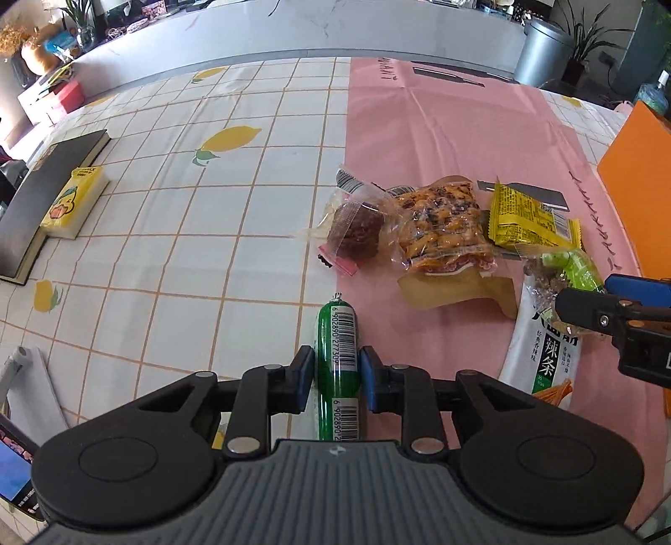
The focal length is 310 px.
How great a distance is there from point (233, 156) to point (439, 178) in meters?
0.174

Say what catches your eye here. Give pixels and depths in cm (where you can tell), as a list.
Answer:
- black book [41,184]
- green sausage stick [337,356]: 13.5 cm
- white stand [25,386]
- yellow tissue pack [75,201]: 20.3 cm

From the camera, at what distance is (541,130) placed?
28.3 centimetres

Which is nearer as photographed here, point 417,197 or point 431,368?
point 431,368

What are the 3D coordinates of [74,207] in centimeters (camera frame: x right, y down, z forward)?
(-23.5, -6.5, 20.1)

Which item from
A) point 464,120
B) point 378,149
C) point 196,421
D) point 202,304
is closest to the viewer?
point 196,421

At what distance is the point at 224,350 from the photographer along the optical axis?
0.557ft

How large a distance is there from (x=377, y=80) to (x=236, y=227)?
0.246 m

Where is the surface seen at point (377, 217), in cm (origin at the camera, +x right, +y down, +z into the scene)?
(2.4, -3.6, 17.7)

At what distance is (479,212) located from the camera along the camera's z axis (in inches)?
7.81

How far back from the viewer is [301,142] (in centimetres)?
25.3

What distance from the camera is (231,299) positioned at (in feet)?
0.608

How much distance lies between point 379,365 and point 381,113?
254 millimetres

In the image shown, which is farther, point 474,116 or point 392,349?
point 474,116

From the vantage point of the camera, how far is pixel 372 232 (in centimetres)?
17.7

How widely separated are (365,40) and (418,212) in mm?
1501

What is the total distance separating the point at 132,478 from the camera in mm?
42

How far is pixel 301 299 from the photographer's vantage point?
0.609 ft
